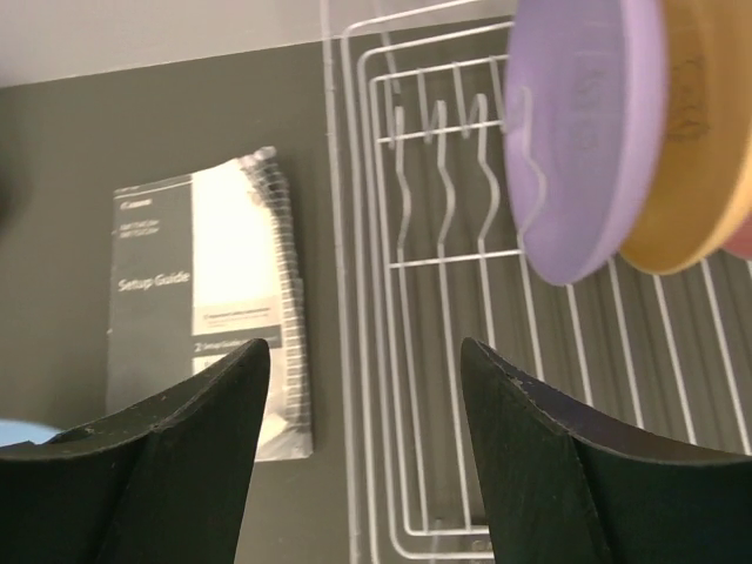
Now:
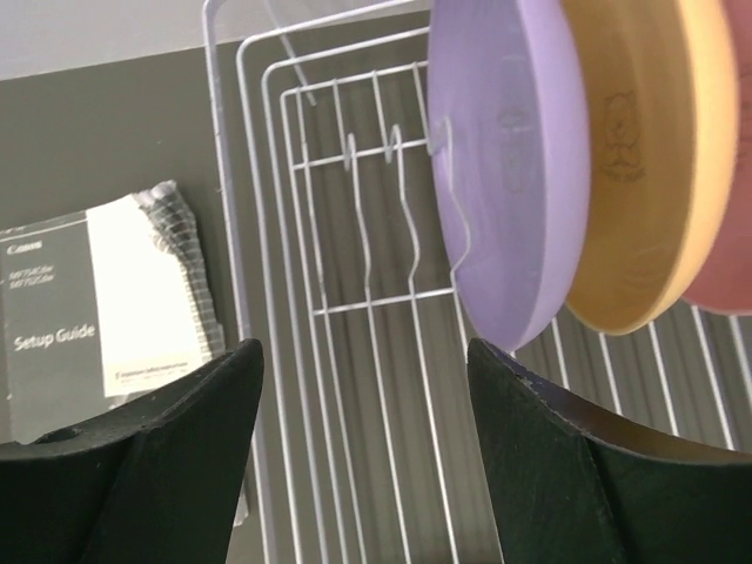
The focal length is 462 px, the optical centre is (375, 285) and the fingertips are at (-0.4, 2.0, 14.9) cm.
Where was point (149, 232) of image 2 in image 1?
[248, 189]
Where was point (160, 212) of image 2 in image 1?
[260, 172]
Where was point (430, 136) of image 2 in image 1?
[506, 116]
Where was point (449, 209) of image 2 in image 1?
[519, 178]
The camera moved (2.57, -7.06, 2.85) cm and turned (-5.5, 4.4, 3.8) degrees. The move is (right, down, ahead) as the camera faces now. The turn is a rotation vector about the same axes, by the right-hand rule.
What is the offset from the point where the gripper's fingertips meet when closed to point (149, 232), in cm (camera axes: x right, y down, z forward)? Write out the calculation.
In image 1: (248, 189)
Lens distortion: small
With the camera's turn undone = (248, 189) rotated by (5.5, -4.4, -3.8) degrees = (197, 149)
Parallax in y = 149 - 232 = -83 px
Pixels from centre = 149 - 285 = -136 px
Depth = (focal length * move down - pixels from centre * move ahead) / parallax = (462 * (-7.06) - (-136) * 2.85) / (-83) = (-3261.72 - (-387.6)) / (-83) = -2874.12 / (-83) = 34.6 cm
Right of the camera ~ -17.1 cm
Down from the camera ~ -4.1 cm
From the fingertips = (right, down, depth) - fingertips = (-17.1, -4.1, 34.6) - (-0.4, 2.0, 14.9) = (-16.7, -6.1, 19.7) cm
Is that point where the fingertips would close? no
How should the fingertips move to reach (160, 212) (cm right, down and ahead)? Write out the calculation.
In image 1: (260, 172)
Lens distortion: small
With the camera's turn undone = (260, 172) rotated by (5.5, -4.4, -3.8) degrees = (208, 130)
Parallax in y = 130 - 212 = -82 px
Pixels from centre = 130 - 285 = -155 px
Depth = (focal length * move down - pixels from centre * move ahead) / parallax = (462 * (-7.06) - (-155) * 2.85) / (-82) = (-3261.72 - (-441.75)) / (-82) = -2819.97 / (-82) = 34.4 cm
Right of the camera ~ -16.2 cm
Down from the camera ~ -5.5 cm
From the fingertips = (right, down, depth) - fingertips = (-16.2, -5.5, 34.4) - (-0.4, 2.0, 14.9) = (-15.8, -7.5, 19.5) cm
Is that point where the fingertips would close? no
